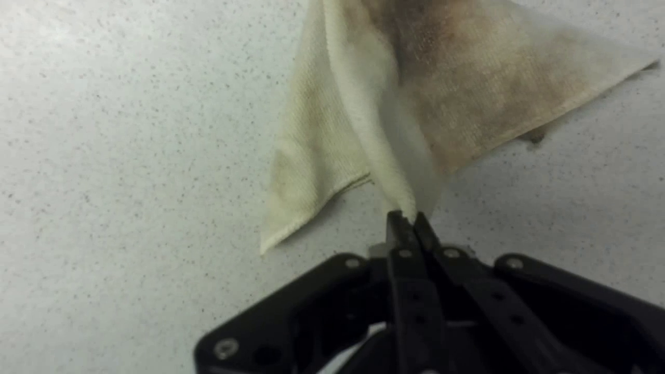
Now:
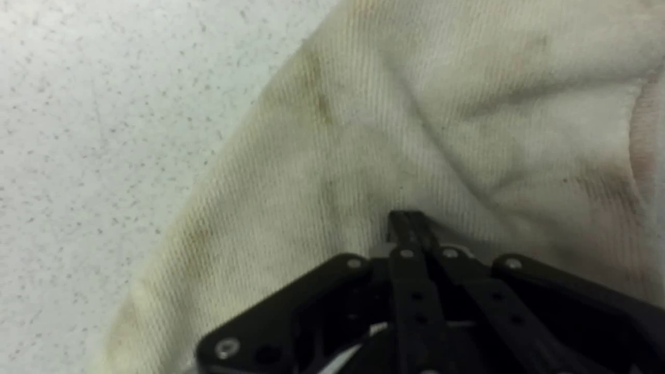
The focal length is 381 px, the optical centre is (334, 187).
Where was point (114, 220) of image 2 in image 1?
[239, 75]
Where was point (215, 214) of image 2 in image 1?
[316, 41]
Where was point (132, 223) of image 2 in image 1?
[253, 74]
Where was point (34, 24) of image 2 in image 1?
out of view
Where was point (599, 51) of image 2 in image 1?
out of view
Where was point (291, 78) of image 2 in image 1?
out of view
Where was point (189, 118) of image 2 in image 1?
out of view
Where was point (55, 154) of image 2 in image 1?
[190, 32]
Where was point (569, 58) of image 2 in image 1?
out of view
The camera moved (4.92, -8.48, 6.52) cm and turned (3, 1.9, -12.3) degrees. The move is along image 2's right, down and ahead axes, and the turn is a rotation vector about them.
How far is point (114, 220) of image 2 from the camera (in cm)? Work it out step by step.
Match in image 1: (239, 75)
Lens distortion: small
Corrected for the turn = (239, 75) rotated by (-3, -1.9, 12.3) degrees = (251, 77)
Parallax in y = 77 - 220 = -143 px
Pixels from centre = 77 - 187 = -110 px
Depth = (focal length × move down - pixels from centre × move ahead) / parallax = (381 × (-8.48) - (-110) × 6.52) / (-143) = (-3230.88 - (-717.2)) / (-143) = -2513.68 / (-143) = 17.6 cm
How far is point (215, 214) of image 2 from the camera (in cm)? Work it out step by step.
Match in image 1: (316, 41)
Lens distortion: small
Corrected for the turn = (316, 41) rotated by (-3, -1.9, 12.3) degrees = (333, 61)
Parallax in y = 61 - 214 = -153 px
Pixels from centre = 61 - 187 = -126 px
Depth = (focal length × move down - pixels from centre × move ahead) / parallax = (381 × (-8.48) - (-126) × 6.52) / (-153) = (-3230.88 - (-821.52)) / (-153) = -2409.36 / (-153) = 15.7 cm
